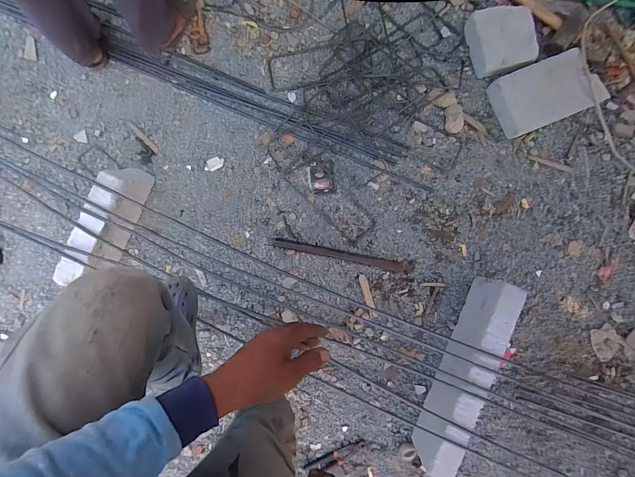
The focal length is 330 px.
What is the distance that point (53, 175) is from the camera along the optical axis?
109.5 centimetres

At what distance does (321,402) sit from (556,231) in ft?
3.260

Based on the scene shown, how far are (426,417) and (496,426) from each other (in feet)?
0.776

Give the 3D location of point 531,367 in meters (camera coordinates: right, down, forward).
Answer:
(0.719, 0.431, 1.093)

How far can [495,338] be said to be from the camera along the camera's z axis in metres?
0.912

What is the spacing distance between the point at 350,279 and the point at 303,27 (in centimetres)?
89.0

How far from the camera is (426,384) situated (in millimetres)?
1091

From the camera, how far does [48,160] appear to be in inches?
43.12

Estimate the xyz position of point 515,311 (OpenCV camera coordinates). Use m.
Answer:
(0.556, 0.204, 0.914)

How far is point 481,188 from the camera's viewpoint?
112.5 centimetres

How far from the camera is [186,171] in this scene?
3.664 ft

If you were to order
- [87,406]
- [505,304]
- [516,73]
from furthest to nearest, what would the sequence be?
[516,73], [505,304], [87,406]

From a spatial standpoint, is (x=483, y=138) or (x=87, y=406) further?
(x=483, y=138)

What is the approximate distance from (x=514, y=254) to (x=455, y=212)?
243 millimetres

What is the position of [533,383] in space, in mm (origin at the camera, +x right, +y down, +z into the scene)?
(717, 481, 1079)

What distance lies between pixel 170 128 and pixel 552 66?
4.193 feet

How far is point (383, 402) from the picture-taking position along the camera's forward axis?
1102 mm

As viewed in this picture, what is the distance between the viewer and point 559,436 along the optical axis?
1089 millimetres

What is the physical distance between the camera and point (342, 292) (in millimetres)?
1110

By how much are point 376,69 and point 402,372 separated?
1.033 metres

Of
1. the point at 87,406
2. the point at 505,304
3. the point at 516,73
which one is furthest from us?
the point at 516,73

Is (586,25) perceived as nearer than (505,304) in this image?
No
